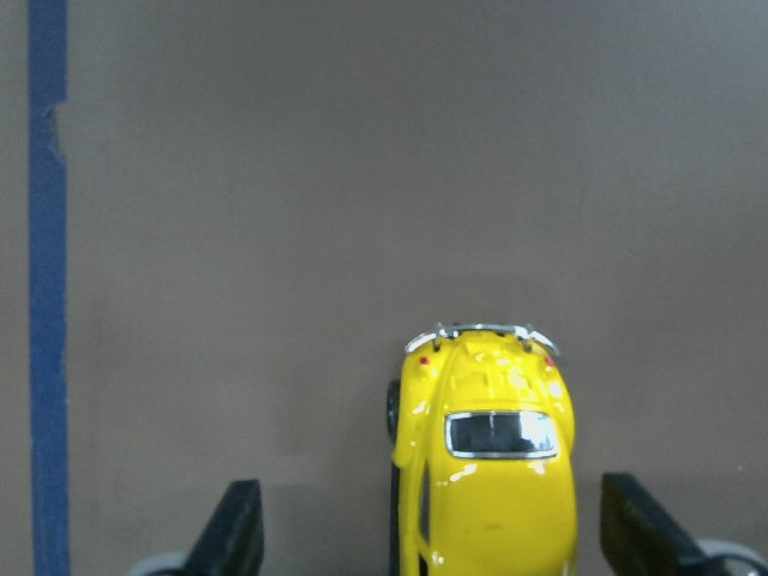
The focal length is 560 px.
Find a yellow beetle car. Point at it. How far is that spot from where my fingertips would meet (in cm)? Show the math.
Where the fingertips would meet: pixel (427, 489), depth ≈ 16.0 cm
Yellow beetle car: pixel (478, 402), depth ≈ 13.2 cm
Ahead = object depth - fingertip depth = 13.2 - 16.0 = -2.8 cm
Right of the fingertips ≈ 1.0 cm
Down from the fingertips ≈ -3.1 cm
Total distance = √(ahead² + right² + down²) = √((-2.8)² + 1.0² + (-3.1)²) = 4.3 cm
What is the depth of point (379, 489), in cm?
16.3
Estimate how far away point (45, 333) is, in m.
0.154
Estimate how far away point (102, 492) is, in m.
0.158
